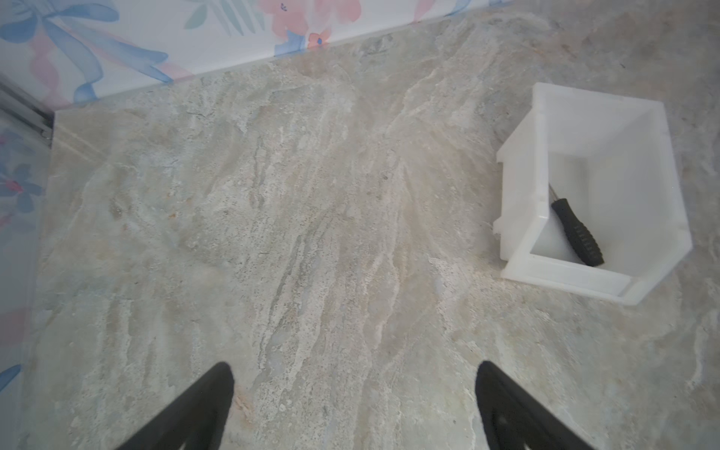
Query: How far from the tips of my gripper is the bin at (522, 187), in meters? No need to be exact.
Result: 0.22 m
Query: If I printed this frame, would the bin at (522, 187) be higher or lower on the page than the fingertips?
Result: higher
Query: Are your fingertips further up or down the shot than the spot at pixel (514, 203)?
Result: down
